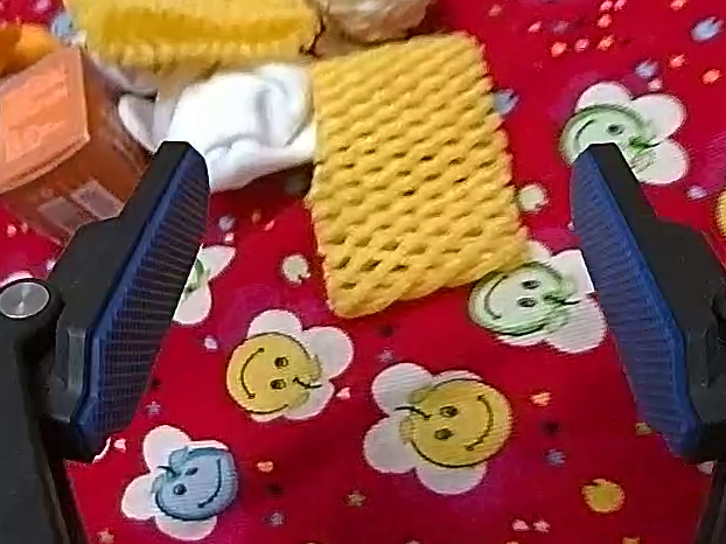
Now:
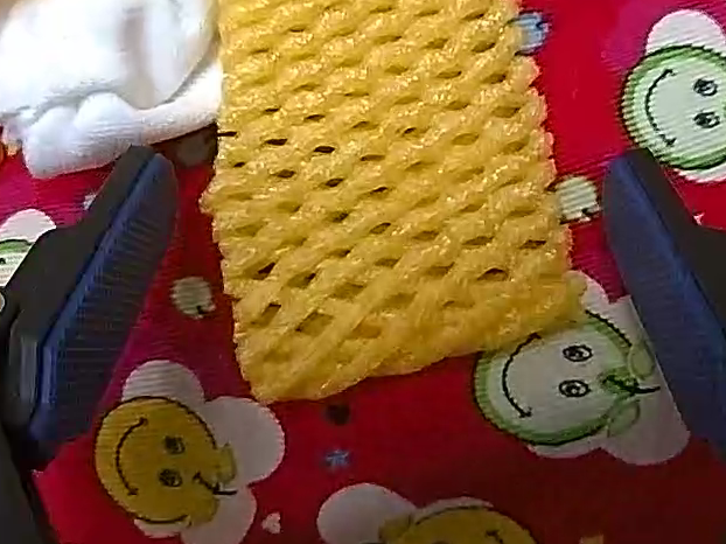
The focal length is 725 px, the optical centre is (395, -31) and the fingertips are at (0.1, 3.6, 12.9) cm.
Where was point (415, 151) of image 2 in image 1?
[428, 169]
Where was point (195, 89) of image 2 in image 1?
[300, 138]
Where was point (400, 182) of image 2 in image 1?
[420, 186]
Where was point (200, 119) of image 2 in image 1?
[305, 155]
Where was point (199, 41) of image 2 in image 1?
[300, 112]
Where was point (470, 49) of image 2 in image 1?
[460, 110]
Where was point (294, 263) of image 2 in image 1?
[358, 234]
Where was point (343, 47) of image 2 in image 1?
[386, 111]
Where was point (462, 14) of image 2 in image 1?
[456, 89]
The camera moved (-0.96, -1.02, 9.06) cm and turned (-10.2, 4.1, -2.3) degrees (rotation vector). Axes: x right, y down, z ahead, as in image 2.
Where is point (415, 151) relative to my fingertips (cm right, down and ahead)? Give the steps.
Same point in image 1: (428, 169)
Lens distortion: small
Corrected for the turn = (428, 169) rotated by (10.2, -4.1, 2.3) degrees = (370, 35)
Shift in y = 35 − 151 = -116 px
Pixels from centre = 35 − (-31) = 66 px
Depth = (focal length × move down − pixels from centre × move ahead) / shift = (725 × (-1.02) − 66 × 9.06) / (-116) = (-739.5 − 597.96) / (-116) = -1337.46 / (-116) = 11.5 cm
Right of the camera = (x − centre x) × depth / focal length = (415 − 395) × 11.5 / 725 = 0.3 cm
Down from the camera = (y − centre y) × depth / focal length = (151 − (-31)) × 11.5 / 725 = 2.9 cm
From the fingertips = (right, down, depth) − fingertips = (0.3, 2.9, 11.5) − (0.1, 3.6, 12.9) = (0.2, -0.7, -1.4) cm
Would closing now pinch that exact spot? yes
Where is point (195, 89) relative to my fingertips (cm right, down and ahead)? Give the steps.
Same point in image 1: (300, 138)
Lens distortion: small
Corrected for the turn = (300, 138) rotated by (10.2, -4.1, 2.3) degrees = (245, 2)
Shift in y = 2 − 89 = -87 px
Pixels from centre = 2 − (-31) = 33 px
Depth = (focal length × move down − pixels from centre × move ahead) / shift = (725 × (-1.02) − 33 × 9.06) / (-87) = (-739.5 − 298.98) / (-87) = -1038.48 / (-87) = 11.9 cm
Right of the camera = (x − centre x) × depth / focal length = (195 − 395) × 11.9 / 725 = -3.3 cm
Down from the camera = (y − centre y) × depth / focal length = (89 − (-31)) × 11.9 / 725 = 2.0 cm
From the fingertips = (right, down, depth) − fingertips = (-3.3, 2.0, 11.9) − (0.1, 3.6, 12.9) = (-3.4, -1.6, -1.0) cm
Would closing now pinch that exact spot? maybe
